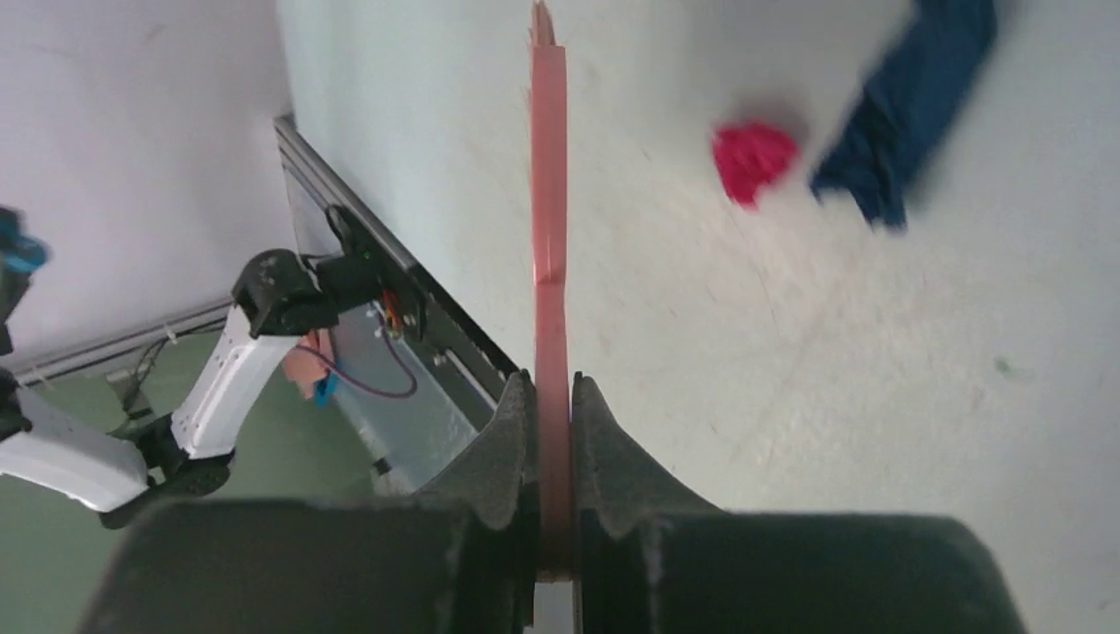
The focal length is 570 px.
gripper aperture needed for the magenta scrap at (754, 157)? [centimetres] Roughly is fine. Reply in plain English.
To grasp the magenta scrap at (754, 157), the gripper must open about 4 cm.
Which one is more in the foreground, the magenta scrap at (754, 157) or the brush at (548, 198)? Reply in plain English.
Comparing how far the magenta scrap at (754, 157) and the brush at (548, 198) are from the camera, the nearer is the brush.
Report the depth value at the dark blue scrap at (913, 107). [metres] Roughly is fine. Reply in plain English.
The depth of the dark blue scrap at (913, 107) is 0.19 m.
